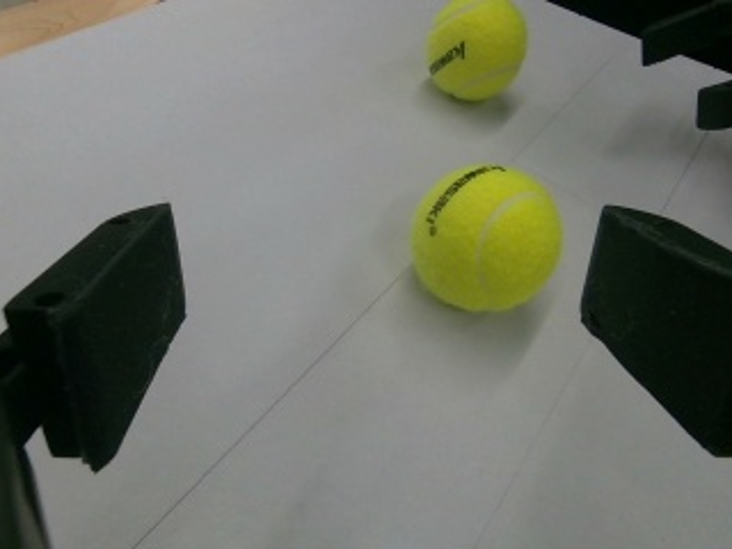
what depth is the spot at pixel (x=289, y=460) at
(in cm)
18.7 cm

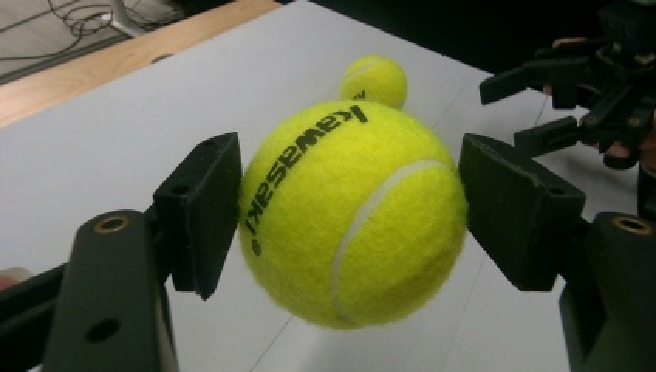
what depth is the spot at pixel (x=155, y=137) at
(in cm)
30.1 cm

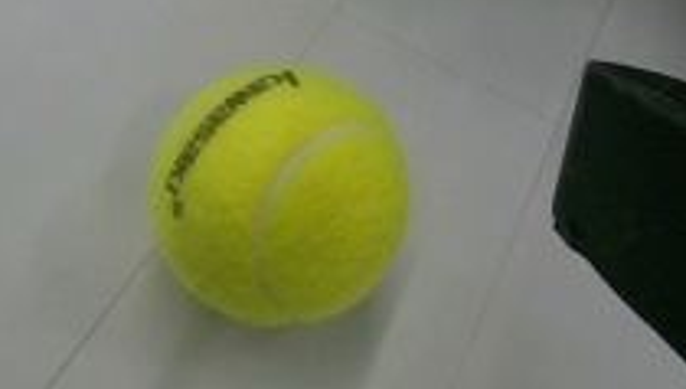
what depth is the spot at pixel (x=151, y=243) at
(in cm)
20.5 cm

